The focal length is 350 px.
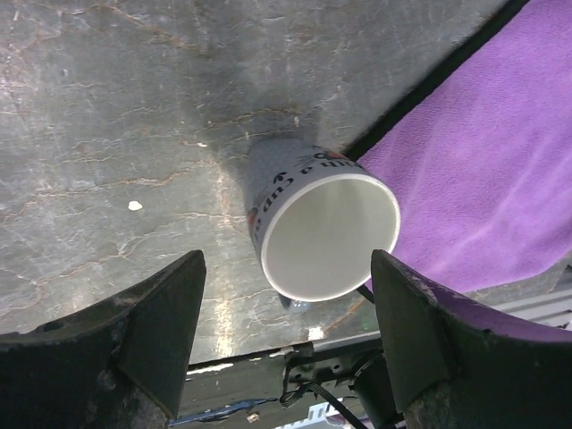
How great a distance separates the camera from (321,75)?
0.209 m

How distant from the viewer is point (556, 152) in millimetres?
301

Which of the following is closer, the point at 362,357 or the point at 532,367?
the point at 532,367

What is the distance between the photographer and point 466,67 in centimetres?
23.2

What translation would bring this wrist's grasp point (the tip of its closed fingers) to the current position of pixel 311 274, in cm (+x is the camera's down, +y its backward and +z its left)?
(1.0, -2.0, -1.2)

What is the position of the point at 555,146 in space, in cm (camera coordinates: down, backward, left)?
(-5.9, -29.7, -22.8)

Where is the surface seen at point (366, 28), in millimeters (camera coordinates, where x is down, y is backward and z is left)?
(-109, -204, -44)

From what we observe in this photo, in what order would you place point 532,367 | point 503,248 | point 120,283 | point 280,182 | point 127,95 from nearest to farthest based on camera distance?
point 532,367 < point 280,182 < point 127,95 < point 120,283 < point 503,248

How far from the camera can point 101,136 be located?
18.5 centimetres

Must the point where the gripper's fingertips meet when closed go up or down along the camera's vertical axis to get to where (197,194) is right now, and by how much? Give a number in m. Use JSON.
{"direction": "up", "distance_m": 0.031}

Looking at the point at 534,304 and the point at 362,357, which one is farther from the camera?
the point at 534,304

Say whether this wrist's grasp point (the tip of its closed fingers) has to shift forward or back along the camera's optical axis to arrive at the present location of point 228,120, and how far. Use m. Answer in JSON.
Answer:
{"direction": "forward", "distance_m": 0.054}

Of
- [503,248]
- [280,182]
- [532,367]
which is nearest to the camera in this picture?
[532,367]

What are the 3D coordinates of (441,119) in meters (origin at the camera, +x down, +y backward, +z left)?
(-0.067, -0.244, -0.105)

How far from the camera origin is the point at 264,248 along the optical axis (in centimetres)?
14.5

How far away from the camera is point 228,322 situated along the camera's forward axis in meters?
0.279

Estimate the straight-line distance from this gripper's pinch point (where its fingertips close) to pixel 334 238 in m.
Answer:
0.036

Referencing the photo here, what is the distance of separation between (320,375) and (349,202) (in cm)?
23.7

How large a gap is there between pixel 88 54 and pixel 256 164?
9.6 cm

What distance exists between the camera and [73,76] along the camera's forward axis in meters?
0.168

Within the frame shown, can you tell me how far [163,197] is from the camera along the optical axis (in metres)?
0.212

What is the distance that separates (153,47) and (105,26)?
0.072 feet

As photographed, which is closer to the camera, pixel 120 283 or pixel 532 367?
pixel 532 367

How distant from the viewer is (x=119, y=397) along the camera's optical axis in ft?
0.248

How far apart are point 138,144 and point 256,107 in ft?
0.229

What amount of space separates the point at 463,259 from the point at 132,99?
298mm

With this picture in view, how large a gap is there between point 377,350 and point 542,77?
276mm
